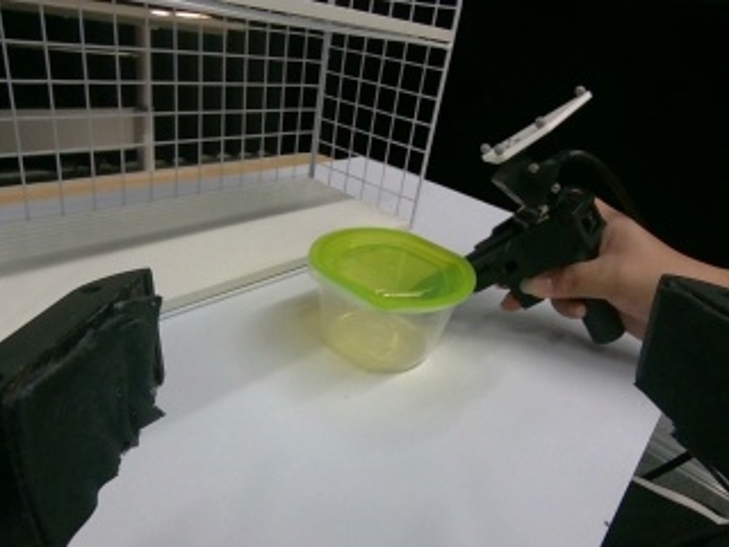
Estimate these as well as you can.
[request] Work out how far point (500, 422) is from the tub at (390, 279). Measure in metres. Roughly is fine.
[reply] 0.12 m
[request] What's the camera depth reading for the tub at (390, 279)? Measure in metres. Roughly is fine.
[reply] 0.36 m
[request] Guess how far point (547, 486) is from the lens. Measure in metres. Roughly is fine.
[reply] 0.26 m
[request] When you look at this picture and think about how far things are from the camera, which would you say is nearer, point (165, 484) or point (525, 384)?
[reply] point (165, 484)
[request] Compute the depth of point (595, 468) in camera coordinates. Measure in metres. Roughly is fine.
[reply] 0.27 m
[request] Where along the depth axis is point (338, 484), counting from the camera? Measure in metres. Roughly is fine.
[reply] 0.23 m
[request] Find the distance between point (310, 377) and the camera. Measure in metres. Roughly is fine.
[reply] 0.30 m
